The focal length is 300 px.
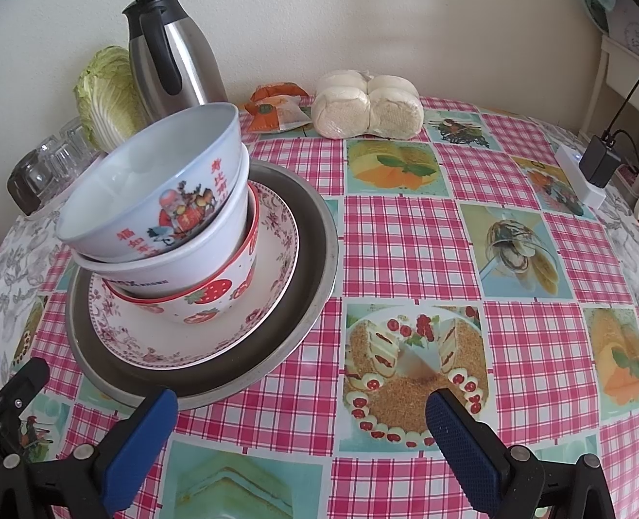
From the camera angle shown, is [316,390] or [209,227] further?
[316,390]

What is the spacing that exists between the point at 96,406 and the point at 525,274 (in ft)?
1.38

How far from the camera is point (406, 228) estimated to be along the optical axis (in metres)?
0.28

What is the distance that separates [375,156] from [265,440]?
0.32 meters

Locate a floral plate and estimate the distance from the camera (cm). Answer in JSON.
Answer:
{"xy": [279, 240], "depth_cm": 23.1}

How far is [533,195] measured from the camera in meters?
0.30

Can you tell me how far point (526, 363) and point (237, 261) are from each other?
0.758ft

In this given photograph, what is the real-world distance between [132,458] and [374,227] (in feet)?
0.86

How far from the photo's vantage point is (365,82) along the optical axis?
0.38 meters

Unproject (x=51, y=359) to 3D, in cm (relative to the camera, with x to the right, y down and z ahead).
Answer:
(-29.6, 9.9, 21.6)

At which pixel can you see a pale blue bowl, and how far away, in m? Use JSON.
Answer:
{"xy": [148, 182], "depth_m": 0.164}

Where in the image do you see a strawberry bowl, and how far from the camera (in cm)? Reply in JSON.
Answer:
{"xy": [216, 301], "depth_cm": 16.7}

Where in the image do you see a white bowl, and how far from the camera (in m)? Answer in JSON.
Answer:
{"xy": [197, 255], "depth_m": 0.128}

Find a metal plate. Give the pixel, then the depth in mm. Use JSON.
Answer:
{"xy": [318, 260], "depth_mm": 199}

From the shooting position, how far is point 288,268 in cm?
20.0

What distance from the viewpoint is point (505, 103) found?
18.75 inches

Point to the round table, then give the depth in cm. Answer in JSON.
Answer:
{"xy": [415, 231], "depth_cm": 27.7}

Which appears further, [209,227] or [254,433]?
[254,433]

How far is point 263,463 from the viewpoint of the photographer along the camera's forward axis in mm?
164

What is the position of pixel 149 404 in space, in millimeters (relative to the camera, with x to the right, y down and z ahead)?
(-54, 45, 76)

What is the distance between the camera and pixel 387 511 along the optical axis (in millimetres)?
138

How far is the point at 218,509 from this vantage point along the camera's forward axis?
14.0 cm

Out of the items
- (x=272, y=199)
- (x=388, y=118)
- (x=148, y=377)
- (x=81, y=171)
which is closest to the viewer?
(x=148, y=377)
